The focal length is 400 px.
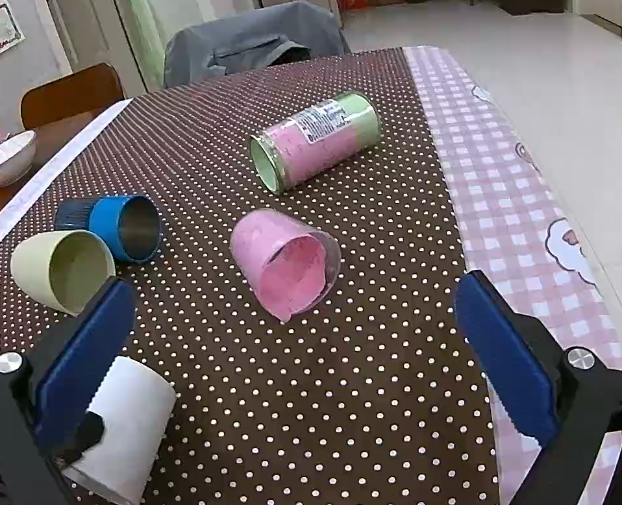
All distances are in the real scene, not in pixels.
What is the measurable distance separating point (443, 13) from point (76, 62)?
3.347 metres

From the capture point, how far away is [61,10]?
1.767 meters

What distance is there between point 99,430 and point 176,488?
3.22 inches

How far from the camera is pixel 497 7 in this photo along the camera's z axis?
3221 mm

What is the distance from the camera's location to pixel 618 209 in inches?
45.59

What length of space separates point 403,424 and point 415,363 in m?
0.044

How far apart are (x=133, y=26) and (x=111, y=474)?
2549 mm

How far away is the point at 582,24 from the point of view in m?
2.528

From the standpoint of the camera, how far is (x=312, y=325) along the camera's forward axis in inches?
11.47

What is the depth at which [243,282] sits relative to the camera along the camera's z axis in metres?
0.336

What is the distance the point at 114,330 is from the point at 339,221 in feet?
0.936

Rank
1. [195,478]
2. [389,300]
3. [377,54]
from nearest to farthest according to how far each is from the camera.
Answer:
[195,478] → [389,300] → [377,54]

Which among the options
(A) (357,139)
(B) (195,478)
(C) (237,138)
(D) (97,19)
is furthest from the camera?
(D) (97,19)

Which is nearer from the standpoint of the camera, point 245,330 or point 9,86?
point 245,330

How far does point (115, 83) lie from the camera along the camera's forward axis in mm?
942

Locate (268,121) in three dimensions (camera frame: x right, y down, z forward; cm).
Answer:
(-6.2, -19.1, 56.2)

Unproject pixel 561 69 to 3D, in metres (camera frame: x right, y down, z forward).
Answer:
(1.625, -1.056, 1.989)

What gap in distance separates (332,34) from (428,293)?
32.59 inches

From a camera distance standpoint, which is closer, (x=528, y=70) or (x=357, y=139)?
(x=357, y=139)

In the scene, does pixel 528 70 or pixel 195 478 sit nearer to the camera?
pixel 195 478

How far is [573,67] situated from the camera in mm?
1984

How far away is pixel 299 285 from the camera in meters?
0.301

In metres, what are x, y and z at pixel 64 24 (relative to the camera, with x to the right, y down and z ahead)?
(-1.538, -1.321, 1.830)
